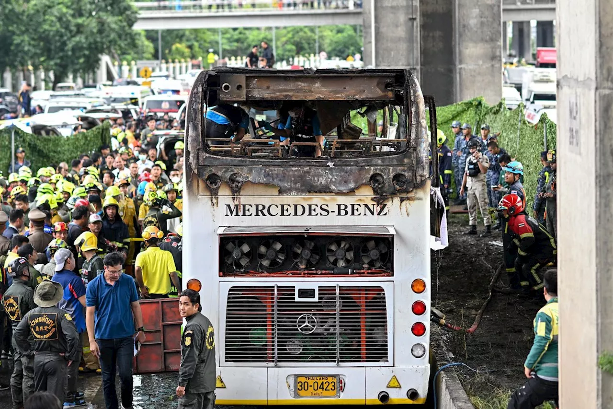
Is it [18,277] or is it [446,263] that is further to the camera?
[446,263]

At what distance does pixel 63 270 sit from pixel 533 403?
510 cm

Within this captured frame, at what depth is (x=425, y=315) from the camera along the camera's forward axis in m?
8.73

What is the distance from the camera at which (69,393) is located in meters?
9.89

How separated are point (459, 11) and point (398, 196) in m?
22.7

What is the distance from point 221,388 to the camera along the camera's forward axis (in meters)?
8.72

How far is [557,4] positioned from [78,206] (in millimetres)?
8087

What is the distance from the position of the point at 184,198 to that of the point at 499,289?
653cm

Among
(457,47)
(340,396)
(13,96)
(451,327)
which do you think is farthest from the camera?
(13,96)

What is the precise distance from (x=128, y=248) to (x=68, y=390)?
151 inches

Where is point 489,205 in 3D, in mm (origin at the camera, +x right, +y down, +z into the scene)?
(3631, 29, 19281)

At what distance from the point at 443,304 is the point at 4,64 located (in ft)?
177

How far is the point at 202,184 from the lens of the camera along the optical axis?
8711 millimetres

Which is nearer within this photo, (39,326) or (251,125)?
(39,326)

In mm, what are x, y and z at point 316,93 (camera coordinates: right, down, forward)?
(99, -1068, 9328)

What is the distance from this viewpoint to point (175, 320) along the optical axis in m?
9.96

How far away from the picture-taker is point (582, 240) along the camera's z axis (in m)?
6.12

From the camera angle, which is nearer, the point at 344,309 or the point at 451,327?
the point at 344,309

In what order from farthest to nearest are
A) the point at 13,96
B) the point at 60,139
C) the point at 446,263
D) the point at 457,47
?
the point at 13,96 → the point at 457,47 → the point at 60,139 → the point at 446,263

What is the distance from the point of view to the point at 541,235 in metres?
13.6

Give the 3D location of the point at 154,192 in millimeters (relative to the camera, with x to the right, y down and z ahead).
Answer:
(-2191, -166, 13977)

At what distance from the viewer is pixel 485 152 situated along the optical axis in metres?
20.1

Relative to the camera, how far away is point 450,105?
94.6 feet
